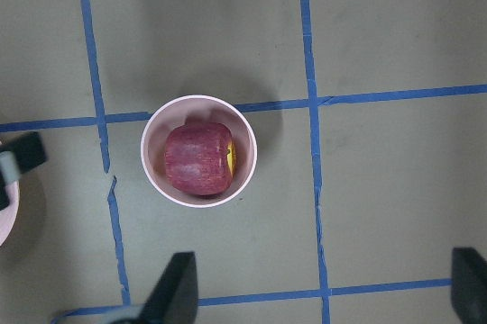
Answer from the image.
Ignoring how they appear in the image, which is smaller: the apple or the bowl @ column 197, row 107?
The apple.
From the bowl @ column 197, row 107 to the apple @ column 199, row 150: what is the 3D move in camera-relative left/right, up/down and forward/back?
1.2 cm right, 4.3 cm down and 4.3 cm back.
